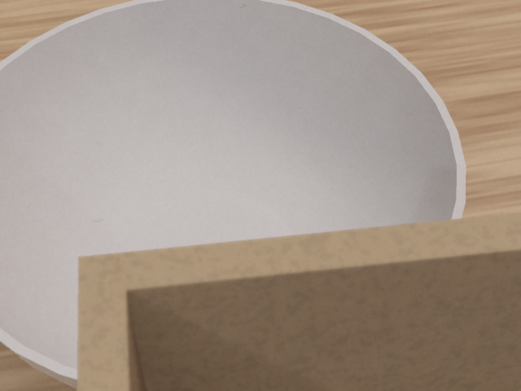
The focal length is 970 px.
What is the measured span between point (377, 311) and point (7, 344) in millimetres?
141

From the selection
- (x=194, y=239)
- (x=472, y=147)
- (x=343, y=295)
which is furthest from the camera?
(x=472, y=147)

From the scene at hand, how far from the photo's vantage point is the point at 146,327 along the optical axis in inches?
6.74

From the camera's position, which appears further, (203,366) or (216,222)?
(216,222)

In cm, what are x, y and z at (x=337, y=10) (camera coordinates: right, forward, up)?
(3.8, 47.7, 9.1)

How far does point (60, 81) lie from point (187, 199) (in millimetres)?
68

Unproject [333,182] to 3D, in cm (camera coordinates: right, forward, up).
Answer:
(2.9, 38.3, 0.5)

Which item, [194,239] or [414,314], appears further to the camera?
[194,239]

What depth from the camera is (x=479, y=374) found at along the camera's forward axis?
19.8 centimetres

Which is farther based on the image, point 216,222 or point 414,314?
point 216,222

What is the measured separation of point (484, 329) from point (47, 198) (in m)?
0.23

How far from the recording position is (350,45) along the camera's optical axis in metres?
0.37

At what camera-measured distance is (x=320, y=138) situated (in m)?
0.39

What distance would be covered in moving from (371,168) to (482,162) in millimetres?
64

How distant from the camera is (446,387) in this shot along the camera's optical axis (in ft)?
0.66

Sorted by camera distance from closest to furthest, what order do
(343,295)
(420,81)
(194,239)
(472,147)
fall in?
(343,295)
(420,81)
(194,239)
(472,147)

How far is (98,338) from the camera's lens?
156 mm

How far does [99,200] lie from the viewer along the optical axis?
0.39m

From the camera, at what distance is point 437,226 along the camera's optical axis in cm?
17.0

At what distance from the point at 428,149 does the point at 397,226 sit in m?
0.18

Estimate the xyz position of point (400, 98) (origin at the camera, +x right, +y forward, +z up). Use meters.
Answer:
(0.052, 0.359, 0.036)

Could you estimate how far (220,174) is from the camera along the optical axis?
39.9 centimetres

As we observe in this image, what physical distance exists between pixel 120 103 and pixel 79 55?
0.03 m
